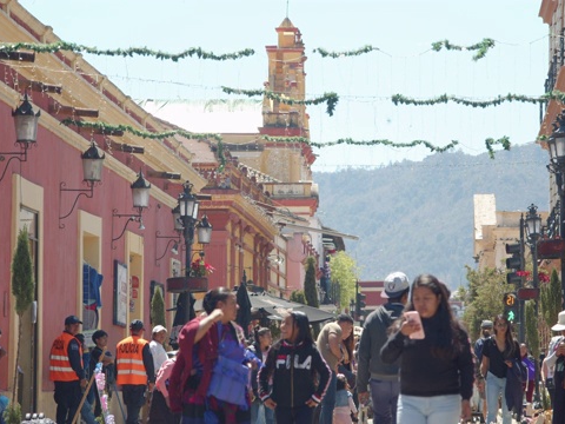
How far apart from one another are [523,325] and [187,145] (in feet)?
70.1

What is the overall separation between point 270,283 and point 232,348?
5168cm

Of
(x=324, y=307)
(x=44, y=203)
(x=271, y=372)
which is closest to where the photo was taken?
(x=271, y=372)

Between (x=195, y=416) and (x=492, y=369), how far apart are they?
951 centimetres

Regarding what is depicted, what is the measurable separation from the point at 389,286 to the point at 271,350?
123 cm

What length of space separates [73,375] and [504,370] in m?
6.19

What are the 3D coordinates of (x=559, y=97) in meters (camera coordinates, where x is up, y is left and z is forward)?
(1.74, -4.20, 23.24)

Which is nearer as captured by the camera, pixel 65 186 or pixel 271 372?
pixel 271 372

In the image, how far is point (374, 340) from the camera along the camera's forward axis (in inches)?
552

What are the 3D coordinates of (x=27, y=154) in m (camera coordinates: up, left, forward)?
(0.89, 3.95, 23.94)

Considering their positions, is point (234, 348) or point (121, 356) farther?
point (121, 356)

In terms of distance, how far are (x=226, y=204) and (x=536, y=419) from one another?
91.9 feet

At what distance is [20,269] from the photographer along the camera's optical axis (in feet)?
66.9

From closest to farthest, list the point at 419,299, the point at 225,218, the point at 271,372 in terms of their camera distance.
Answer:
1. the point at 419,299
2. the point at 271,372
3. the point at 225,218

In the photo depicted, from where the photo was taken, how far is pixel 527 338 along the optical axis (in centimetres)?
3766

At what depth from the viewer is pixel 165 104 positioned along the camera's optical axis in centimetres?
7464

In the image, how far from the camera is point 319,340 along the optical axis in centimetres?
1749

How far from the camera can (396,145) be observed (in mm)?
24544

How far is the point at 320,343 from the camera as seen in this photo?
17.3 m

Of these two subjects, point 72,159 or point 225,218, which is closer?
point 72,159

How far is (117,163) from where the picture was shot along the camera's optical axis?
103ft

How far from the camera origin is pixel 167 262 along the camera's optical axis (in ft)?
127

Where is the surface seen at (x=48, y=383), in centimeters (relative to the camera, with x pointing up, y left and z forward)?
(-281, 383, 2529)
